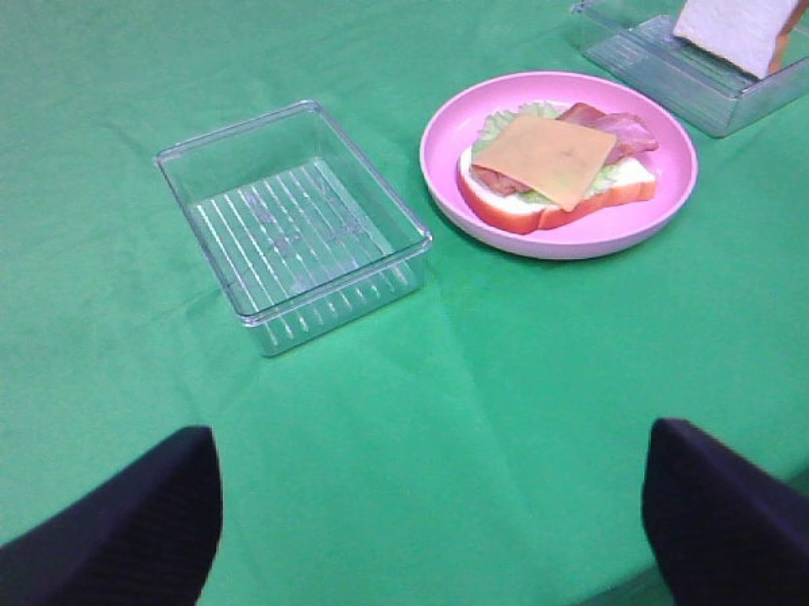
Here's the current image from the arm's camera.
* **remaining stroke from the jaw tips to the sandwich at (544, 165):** 405 millimetres
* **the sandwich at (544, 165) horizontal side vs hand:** right
